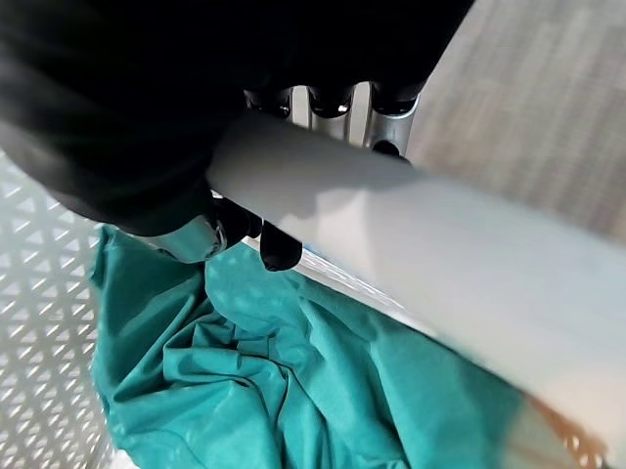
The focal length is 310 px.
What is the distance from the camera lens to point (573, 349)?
5.5cm

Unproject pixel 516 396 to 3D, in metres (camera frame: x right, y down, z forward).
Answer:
(0.095, 0.064, 0.135)

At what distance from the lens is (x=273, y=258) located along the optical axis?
0.377 feet

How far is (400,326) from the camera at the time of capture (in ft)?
0.545

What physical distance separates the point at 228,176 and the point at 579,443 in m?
0.180

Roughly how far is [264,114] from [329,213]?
3.5cm

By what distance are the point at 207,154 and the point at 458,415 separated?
0.155 metres

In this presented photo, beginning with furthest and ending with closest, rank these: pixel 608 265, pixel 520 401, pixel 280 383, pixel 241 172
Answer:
1. pixel 280 383
2. pixel 520 401
3. pixel 241 172
4. pixel 608 265

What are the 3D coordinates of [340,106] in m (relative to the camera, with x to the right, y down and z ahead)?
(0.014, -0.046, 0.101)

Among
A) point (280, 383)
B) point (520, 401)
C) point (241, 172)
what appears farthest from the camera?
point (280, 383)

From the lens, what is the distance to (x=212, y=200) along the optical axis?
0.083 metres

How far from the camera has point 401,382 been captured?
0.514ft

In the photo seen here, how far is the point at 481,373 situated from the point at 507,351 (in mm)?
101

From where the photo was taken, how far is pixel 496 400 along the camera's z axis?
14.0 cm

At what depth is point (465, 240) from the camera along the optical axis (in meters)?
0.066

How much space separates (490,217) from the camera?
63 mm

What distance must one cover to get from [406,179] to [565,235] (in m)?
0.033

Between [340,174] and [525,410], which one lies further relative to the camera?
[525,410]

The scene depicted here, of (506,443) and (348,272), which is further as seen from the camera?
(506,443)

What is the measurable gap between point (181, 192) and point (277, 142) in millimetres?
27

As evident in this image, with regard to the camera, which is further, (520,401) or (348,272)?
(520,401)

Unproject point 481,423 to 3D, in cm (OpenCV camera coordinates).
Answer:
(8.2, 7.8, 13.9)

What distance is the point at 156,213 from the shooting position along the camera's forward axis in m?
0.069
